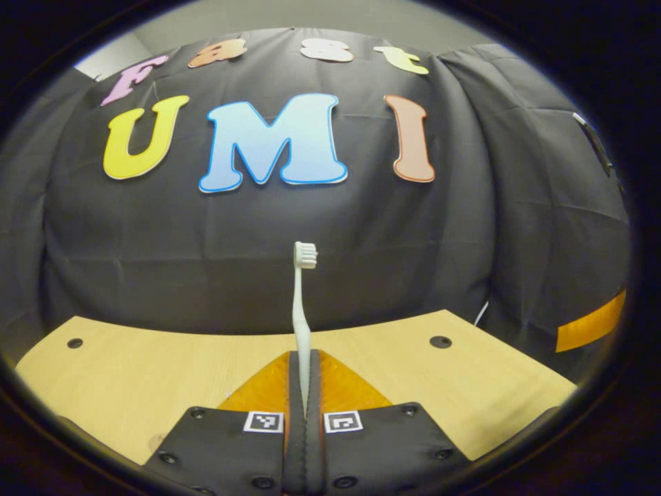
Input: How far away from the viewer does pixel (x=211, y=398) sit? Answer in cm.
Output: 24.7 centimetres
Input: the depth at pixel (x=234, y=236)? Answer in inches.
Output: 21.0 inches
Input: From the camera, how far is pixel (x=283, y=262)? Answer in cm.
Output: 56.3 centimetres
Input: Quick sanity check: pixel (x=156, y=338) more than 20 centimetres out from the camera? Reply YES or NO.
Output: YES
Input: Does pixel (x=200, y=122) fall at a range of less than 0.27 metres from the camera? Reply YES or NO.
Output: NO
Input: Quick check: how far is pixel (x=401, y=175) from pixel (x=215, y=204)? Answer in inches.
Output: 21.6 inches
